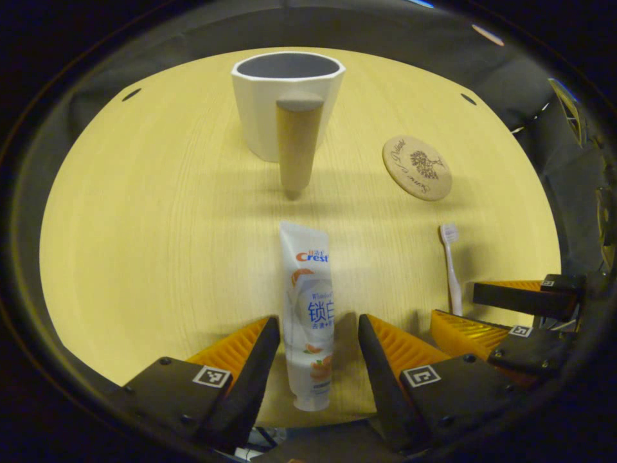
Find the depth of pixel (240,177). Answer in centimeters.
17.6cm
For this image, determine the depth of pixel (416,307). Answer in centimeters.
15.7cm
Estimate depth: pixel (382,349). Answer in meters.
0.089m
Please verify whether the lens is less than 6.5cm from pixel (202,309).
Nope
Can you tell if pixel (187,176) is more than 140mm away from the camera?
Yep
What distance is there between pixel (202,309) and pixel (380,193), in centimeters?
19.9cm
